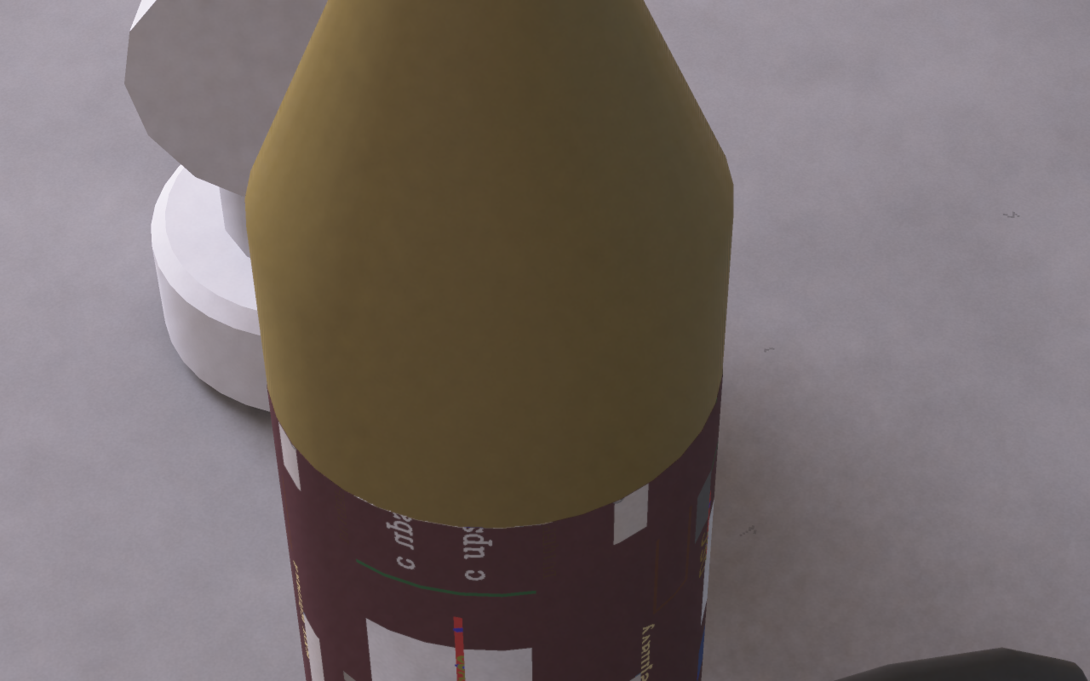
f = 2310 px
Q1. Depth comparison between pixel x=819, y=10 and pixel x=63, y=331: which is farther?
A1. pixel x=819, y=10

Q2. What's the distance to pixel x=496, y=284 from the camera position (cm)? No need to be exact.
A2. 33 centimetres

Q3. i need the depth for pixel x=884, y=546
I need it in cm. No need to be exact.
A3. 55 centimetres

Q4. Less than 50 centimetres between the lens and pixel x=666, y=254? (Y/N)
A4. Y

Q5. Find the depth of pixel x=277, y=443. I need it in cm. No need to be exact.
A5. 38 centimetres

